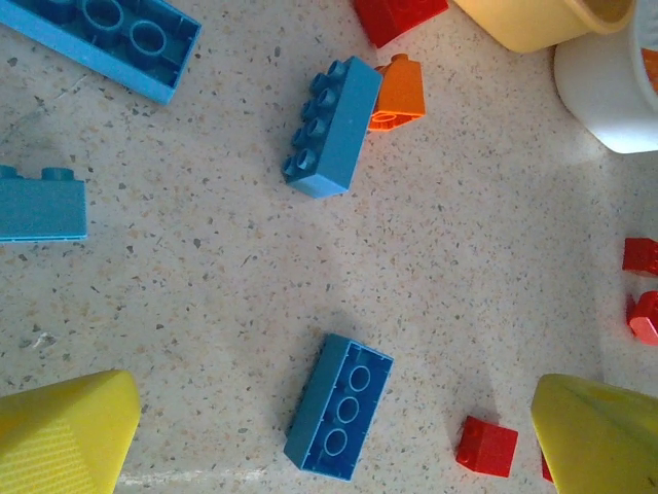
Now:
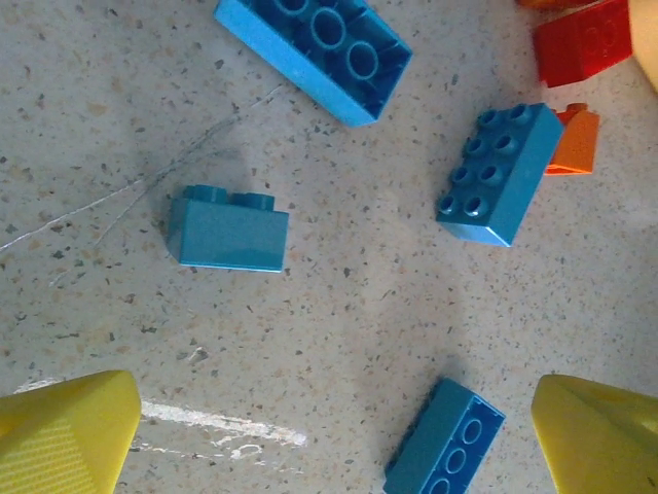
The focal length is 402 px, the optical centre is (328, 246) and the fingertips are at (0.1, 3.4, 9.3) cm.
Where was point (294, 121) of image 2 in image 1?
[108, 107]
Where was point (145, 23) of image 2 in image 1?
out of view
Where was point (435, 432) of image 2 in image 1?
[322, 384]
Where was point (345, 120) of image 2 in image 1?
[157, 99]
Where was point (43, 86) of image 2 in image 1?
out of view
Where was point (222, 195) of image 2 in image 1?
[8, 171]
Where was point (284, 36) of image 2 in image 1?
[65, 27]
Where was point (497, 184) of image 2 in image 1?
[320, 134]
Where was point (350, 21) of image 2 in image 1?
[133, 4]
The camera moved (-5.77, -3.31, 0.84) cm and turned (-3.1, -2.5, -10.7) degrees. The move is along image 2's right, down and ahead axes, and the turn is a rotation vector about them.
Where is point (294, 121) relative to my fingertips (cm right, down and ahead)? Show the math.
Match in image 1: (108, 107)
Lens distortion: small
With the camera's turn undone = (108, 107) rotated by (3.1, 2.5, 10.7) degrees = (157, 48)
Parallax in x = 157 − 294 = -137 px
Pixels from centre = 157 − 328 = -171 px
Depth = (focal length × move right − pixels from centre × move ahead) / parallax = (402 × (-5.77) − (-171) × 0.84) / (-137) = (-2319.54 − (-143.64)) / (-137) = -2175.9 / (-137) = 15.9 cm
Right of the camera = (x − centre x) × depth / focal length = (294 − 328) × 15.9 / 402 = -1.3 cm
Down from the camera = (y − centre y) × depth / focal length = (121 − 246) × 15.9 / 402 = -4.9 cm
Offset = (right, down, depth) − fingertips = (-1.3, -4.9, 15.9) − (0.1, 3.4, 9.3) = (-1.4, -8.3, 6.6) cm
Between the fingers? no
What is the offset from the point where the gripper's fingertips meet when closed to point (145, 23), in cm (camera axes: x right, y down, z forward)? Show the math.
Match in image 1: out of view, so can't triangulate
Depth ≈ 12.7 cm
Right of the camera ≈ -5.9 cm
Down from the camera ≈ -7.2 cm
Offset = (right, down, depth) − fingertips = (-5.9, -7.2, 12.7) − (0.1, 3.4, 9.3) = (-6.0, -10.6, 3.4) cm
Between the fingers? no
